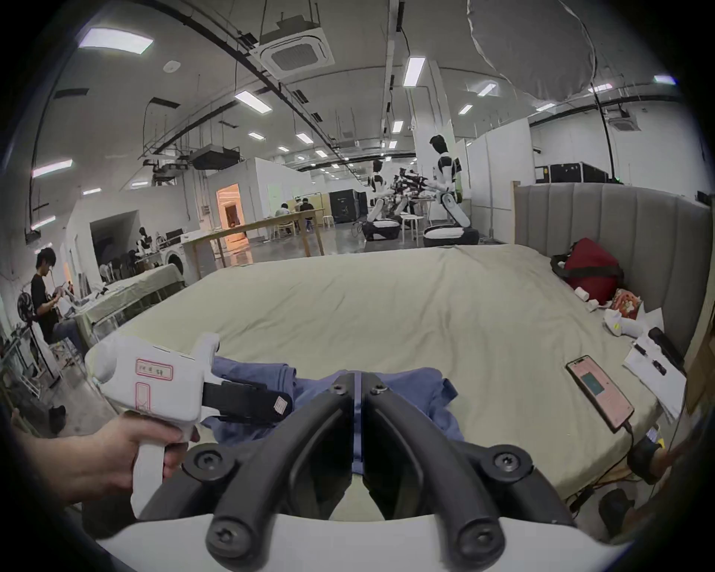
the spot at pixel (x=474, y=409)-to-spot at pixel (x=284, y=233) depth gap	6.65 m
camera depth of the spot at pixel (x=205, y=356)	0.18 m
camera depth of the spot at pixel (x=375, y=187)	3.58 m
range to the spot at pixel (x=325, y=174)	7.38 m
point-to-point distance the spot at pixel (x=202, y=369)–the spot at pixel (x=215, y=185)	8.93 m
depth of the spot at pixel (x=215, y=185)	6.24 m
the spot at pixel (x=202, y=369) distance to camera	0.16 m
